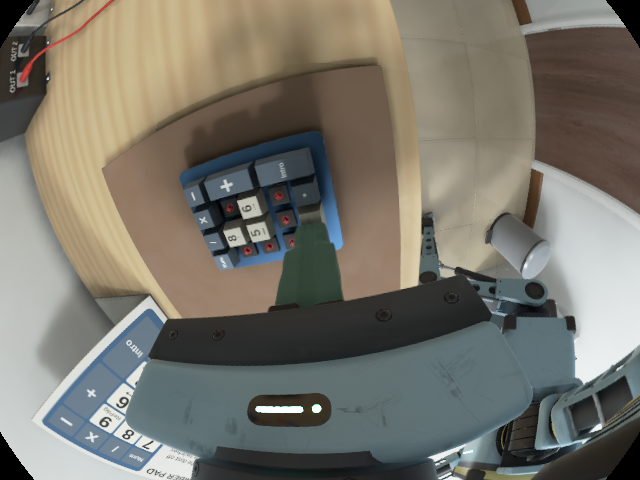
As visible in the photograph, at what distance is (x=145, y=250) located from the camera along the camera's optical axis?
0.651 feet

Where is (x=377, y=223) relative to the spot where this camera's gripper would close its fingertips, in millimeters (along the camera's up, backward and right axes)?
(12, -36, 54)

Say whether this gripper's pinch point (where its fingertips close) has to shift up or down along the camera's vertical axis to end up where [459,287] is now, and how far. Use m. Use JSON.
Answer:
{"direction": "down", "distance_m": 0.017}

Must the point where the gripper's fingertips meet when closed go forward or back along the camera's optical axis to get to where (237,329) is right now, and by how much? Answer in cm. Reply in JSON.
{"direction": "back", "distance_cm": 9.0}

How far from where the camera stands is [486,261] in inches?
48.79

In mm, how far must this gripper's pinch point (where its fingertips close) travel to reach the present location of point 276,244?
36

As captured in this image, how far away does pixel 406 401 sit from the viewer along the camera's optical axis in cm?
3.5

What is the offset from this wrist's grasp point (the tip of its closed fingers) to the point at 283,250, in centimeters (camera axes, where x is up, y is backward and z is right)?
(-1.1, -2.9, -2.5)

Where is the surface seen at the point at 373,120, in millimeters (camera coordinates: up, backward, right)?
(87, -146, 39)

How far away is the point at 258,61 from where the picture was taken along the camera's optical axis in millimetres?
127

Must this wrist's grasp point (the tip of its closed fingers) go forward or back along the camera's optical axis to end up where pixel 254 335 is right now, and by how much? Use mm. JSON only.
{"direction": "back", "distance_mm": 93}

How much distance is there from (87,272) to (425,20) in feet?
4.54

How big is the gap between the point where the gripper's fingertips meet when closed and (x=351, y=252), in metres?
0.06

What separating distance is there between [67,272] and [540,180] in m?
1.93

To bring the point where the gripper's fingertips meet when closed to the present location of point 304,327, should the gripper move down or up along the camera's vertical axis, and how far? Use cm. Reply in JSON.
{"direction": "down", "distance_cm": 2.7}

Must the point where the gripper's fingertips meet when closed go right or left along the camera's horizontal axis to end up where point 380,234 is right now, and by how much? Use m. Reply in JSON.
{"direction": "right", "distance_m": 0.058}

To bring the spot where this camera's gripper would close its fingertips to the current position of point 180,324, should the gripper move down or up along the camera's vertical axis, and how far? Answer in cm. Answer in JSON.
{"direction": "down", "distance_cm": 3.4}

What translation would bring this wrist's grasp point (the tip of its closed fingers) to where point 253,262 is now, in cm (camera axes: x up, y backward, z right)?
(-2.2, -3.4, -5.3)

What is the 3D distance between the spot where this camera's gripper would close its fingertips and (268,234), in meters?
0.03

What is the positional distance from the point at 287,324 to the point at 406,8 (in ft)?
3.97
